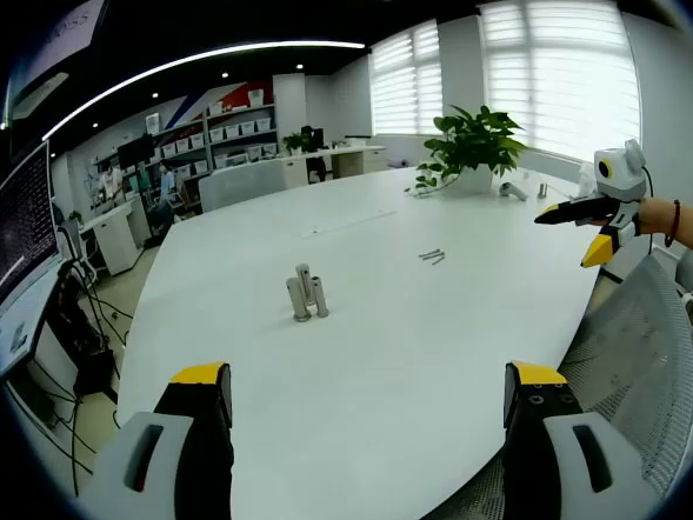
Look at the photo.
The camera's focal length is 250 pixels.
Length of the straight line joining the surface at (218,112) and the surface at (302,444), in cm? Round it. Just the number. 565
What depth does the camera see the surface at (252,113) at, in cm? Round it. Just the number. 439
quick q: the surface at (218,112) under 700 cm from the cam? yes
